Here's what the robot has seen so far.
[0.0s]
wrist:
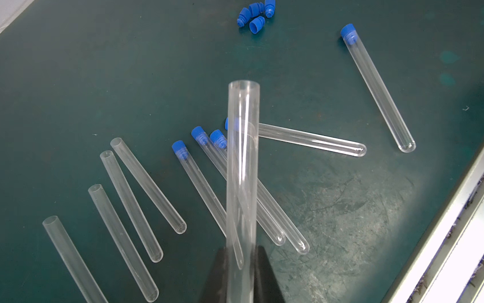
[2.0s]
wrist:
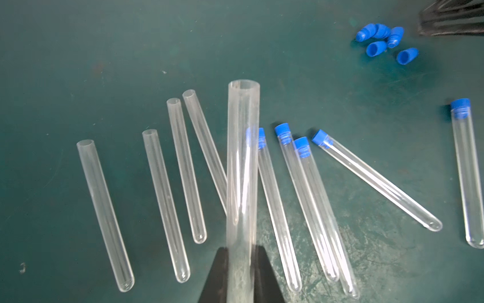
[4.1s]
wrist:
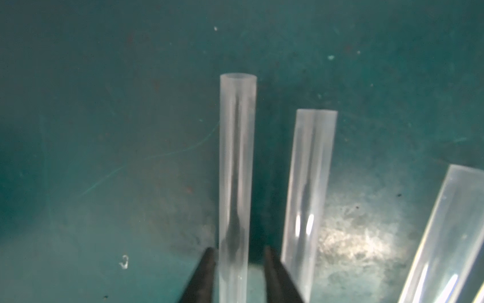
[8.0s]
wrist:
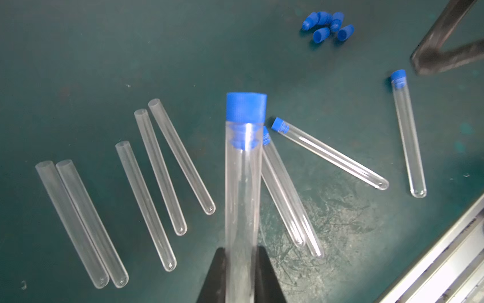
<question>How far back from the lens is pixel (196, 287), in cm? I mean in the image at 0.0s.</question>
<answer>roughly 19.8 cm</answer>
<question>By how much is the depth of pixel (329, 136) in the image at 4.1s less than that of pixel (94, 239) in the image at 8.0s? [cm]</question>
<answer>13.1 cm</answer>
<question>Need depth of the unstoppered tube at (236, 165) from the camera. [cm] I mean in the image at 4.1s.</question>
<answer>roughly 8.6 cm</answer>
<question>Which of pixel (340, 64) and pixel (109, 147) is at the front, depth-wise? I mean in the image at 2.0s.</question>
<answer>pixel (109, 147)</answer>
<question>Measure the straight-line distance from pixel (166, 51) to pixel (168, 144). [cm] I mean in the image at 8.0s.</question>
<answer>roughly 12.1 cm</answer>
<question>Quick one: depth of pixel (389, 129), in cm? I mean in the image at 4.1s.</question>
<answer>roughly 7.7 cm</answer>
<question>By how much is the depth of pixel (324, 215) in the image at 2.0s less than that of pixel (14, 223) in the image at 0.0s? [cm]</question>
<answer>4.7 cm</answer>
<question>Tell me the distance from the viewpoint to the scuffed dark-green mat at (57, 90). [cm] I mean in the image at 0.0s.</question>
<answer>roughly 29.7 cm</answer>
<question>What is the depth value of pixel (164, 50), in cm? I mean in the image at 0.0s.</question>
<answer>roughly 28.6 cm</answer>
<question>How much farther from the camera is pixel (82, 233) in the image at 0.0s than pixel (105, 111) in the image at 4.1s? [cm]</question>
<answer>13.9 cm</answer>
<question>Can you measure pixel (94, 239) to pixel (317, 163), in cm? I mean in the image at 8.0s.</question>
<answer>roughly 27.5 cm</answer>
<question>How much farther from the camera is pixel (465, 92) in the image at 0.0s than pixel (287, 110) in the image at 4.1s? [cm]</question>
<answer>12.9 cm</answer>
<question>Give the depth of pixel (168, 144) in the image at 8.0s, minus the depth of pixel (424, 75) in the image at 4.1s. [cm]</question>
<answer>16.4 cm</answer>
